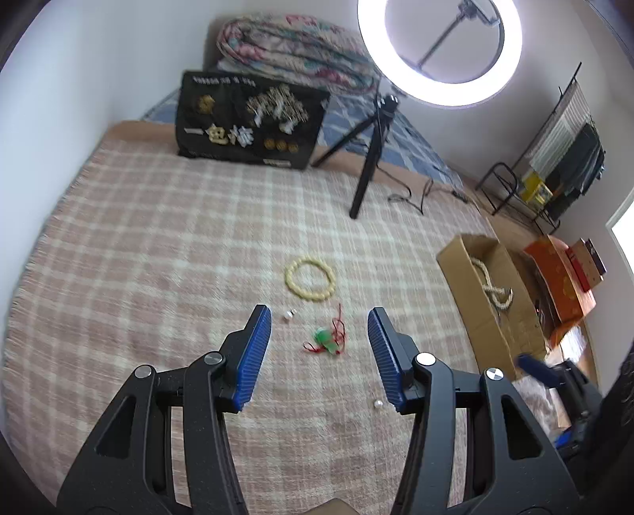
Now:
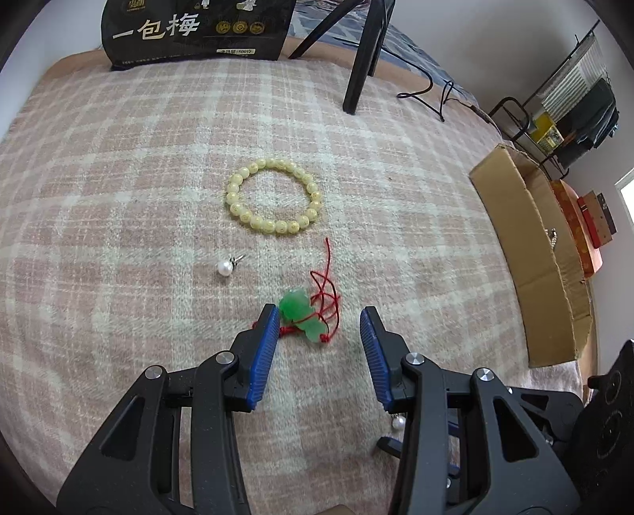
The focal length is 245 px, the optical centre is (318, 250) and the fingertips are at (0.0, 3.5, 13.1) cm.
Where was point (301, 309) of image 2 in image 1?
[326, 336]
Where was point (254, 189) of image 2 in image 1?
[300, 274]
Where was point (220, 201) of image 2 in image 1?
[282, 280]
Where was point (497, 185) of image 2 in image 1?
[453, 265]
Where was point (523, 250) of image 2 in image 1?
[471, 307]
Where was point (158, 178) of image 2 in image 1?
[244, 261]
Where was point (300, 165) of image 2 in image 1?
[324, 261]
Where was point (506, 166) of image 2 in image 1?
[459, 251]
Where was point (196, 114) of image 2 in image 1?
[259, 219]
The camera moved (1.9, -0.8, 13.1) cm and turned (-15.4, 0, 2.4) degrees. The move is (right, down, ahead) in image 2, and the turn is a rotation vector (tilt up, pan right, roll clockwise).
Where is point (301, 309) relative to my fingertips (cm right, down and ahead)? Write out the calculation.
Match in image 1: (326, 336)
Lens distortion: too large to triangulate
Depth by eye ≈ 12.4 cm
Right of the camera = (x - centre x) * depth / focal length = (301 - 318) * 12.4 / 245 = -0.9 cm
Down from the camera = (y - centre y) * depth / focal length = (309 - 250) * 12.4 / 245 = 3.0 cm
From the fingertips = (right, down, depth) - fingertips = (-0.9, 3.0, 12.4) - (0.0, 3.5, 13.1) = (-0.9, -0.5, -0.7) cm
Between the fingers? yes
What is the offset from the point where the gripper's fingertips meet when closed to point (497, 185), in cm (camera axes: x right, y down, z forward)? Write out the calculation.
Match in image 1: (453, 265)
Lens distortion: too large to triangulate
Depth by eye ≈ 20.8 cm
Right of the camera ≈ 19.6 cm
Down from the camera ≈ -7.0 cm
From the fingertips = (right, down, depth) - fingertips = (19.6, -7.0, 20.8) - (0.0, 3.5, 13.1) = (19.6, -10.5, 7.7) cm
Between the fingers? no
